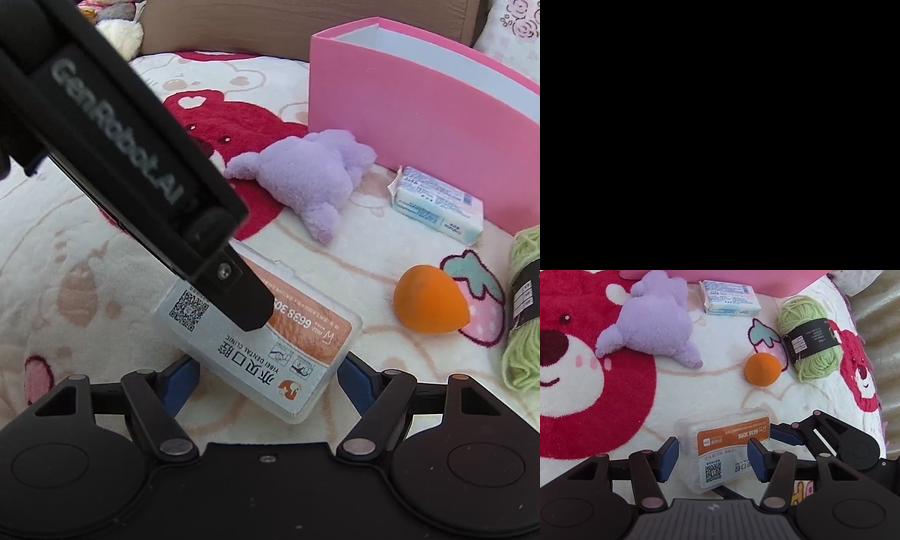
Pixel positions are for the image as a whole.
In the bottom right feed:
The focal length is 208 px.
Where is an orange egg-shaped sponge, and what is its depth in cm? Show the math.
Position in the image: (763, 369)
Edge pixels: (757, 386), (768, 353)
Size in pixels = sqrt((768 - 757)^2 + (386 - 353)^2) = 35 px
Real size ≈ 4.0 cm
Depth = focal length * real size / size in pixels = 208 * 4.0 / 35 = 23.8 cm
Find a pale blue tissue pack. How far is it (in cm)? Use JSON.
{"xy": [730, 298], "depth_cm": 24.2}
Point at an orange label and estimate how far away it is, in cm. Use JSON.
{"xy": [726, 444], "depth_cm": 15.5}
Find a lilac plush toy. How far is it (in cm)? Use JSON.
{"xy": [654, 325], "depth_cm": 17.3}
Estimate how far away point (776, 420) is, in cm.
24.8
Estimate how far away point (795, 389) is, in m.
0.276
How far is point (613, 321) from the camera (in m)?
0.187
